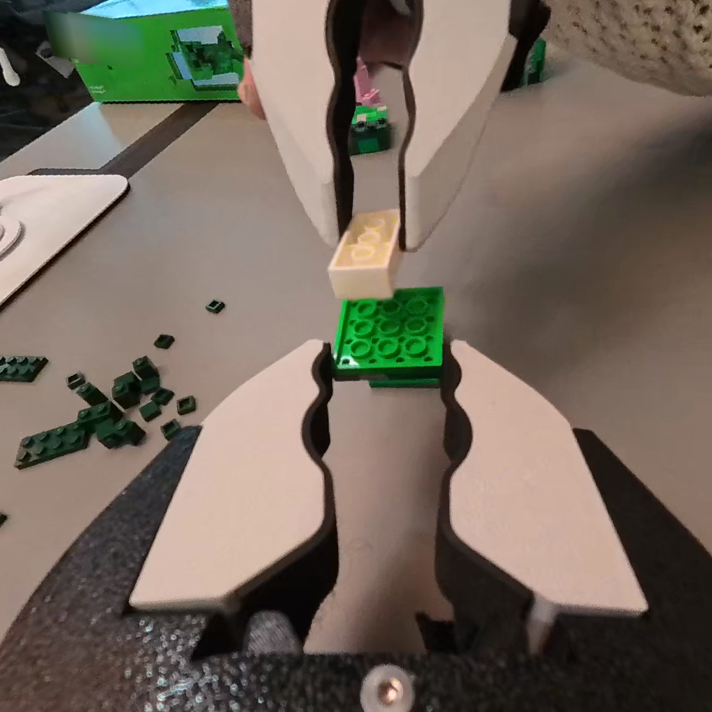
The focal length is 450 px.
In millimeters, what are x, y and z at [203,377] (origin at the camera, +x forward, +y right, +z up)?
(235, -77, -12)

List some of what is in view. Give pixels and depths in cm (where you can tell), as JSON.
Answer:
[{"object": "green set box", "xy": [158, 53]}, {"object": "bright green square plate", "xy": [389, 335], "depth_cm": 13.4}]

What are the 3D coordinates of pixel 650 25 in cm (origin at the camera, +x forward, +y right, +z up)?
(20.5, 13.4, 14.9)

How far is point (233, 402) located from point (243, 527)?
0.035 metres

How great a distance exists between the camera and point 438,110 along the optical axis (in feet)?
0.383

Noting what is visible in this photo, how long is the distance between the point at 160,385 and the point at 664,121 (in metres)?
0.364

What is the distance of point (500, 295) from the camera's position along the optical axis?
23.1 centimetres

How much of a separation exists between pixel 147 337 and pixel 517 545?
0.246 metres

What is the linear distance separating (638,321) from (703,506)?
8.9cm

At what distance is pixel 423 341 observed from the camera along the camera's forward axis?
0.129 m

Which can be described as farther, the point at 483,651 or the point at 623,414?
the point at 623,414

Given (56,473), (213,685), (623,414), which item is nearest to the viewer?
(213,685)

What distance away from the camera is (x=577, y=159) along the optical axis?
0.299m

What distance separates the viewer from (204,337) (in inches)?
10.09

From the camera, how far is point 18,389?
258mm

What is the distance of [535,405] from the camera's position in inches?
3.86

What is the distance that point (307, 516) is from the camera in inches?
2.90
